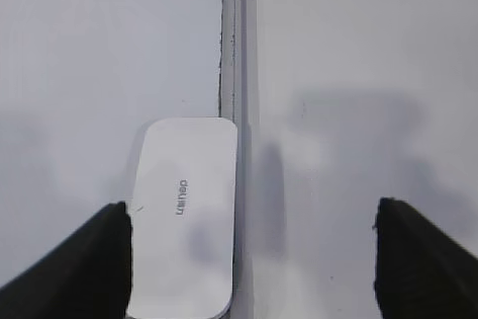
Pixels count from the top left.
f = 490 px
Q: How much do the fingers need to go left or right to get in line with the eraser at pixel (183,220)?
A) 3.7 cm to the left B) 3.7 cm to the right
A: A
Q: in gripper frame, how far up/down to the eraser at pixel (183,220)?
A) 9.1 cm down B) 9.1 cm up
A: A
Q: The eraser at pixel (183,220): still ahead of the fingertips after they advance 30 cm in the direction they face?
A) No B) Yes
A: A
